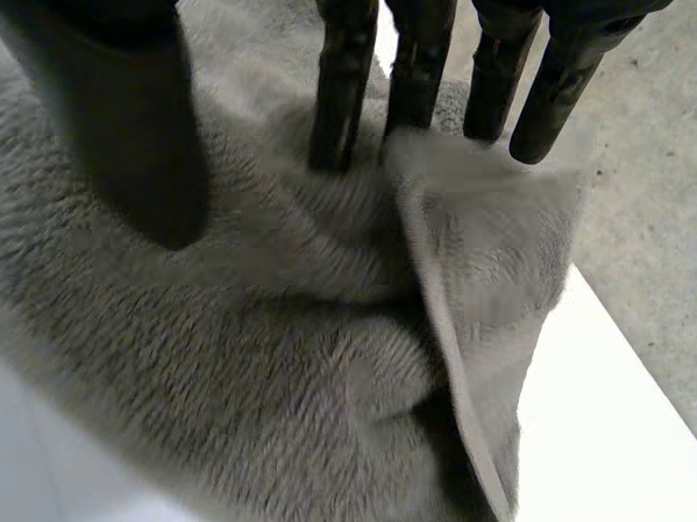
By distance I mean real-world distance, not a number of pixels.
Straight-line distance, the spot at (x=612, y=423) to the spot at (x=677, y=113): three hundred twenty-three millimetres.
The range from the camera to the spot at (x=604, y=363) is four hundred twenty-four millimetres.
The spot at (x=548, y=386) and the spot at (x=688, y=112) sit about three hundred thirty-five millimetres from each other.
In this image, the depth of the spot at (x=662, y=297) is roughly four hundred eighty-two millimetres.
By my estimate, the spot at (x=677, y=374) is four hundred seventy-seven millimetres from the camera.
